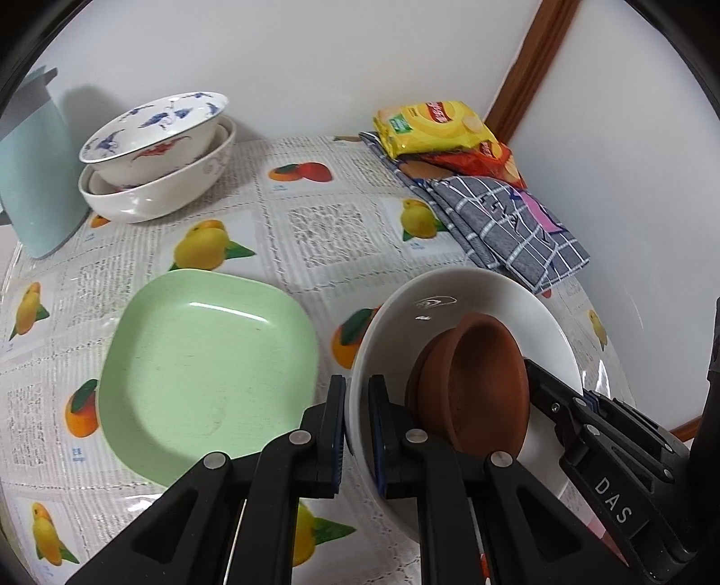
> Estimate the camera's range to pixel [209, 110]. Give it in centimeters.
roughly 23.3 cm
> How far is pixel [177, 280] away from pixel [209, 110], in centimeters?
roughly 23.8 cm
> Which is closest to the camera between pixel [177, 280] and pixel [241, 243]?
pixel [177, 280]
> Find the real distance, not the image one, between pixel [468, 332] and pixel [471, 315]. Give it in centimeters.
roughly 0.7 cm
> the camera and pixel [209, 145] less than 40 cm apart? Reply YES or NO.
YES
> need distance pixel [209, 145] to pixel [241, 243]
Give it in centimeters.
roughly 12.8 cm
> Relative to pixel [468, 332], how far back does pixel [378, 191] sit, in centimeters?
roughly 22.4 cm
